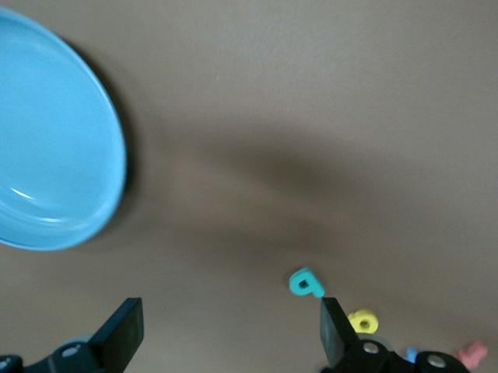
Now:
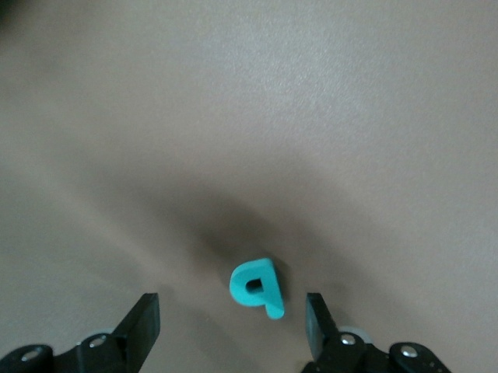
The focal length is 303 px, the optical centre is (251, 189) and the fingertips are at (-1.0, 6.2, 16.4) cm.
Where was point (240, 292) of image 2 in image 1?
[296, 288]
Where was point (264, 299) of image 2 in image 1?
[311, 289]
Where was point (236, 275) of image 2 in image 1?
[289, 279]
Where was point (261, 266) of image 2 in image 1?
[304, 273]
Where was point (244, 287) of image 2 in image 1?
[297, 285]
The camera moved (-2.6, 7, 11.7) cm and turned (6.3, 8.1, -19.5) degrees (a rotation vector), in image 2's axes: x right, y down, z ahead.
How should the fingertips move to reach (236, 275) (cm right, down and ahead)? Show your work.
In image 1: (289, 279)
Lens distortion: small
Corrected for the turn = (289, 279) rotated by (-6.3, -8.1, 19.5) degrees = (208, 317)
Shift in y = 317 - 275 = 42 px
Pixels from centre = 317 - 189 = 128 px
Depth = (focal length × move down - pixels from centre × move ahead) / shift = (303 × 7 - 128 × 11.7) / 42 = (2121 - 1497.6) / 42 = 623.4 / 42 = 14.8 cm
Right of the camera = (x - centre x) × depth / focal length = (236 - 251) × 14.8 / 303 = -0.7 cm
Down from the camera = (y - centre y) × depth / focal length = (275 - 189) × 14.8 / 303 = 4.2 cm
From the fingertips = (right, down, depth) - fingertips = (-0.7, 4.2, 14.8) - (-1.0, 6.2, 16.4) = (0.3, -2.0, -1.6) cm
Between the fingers? no
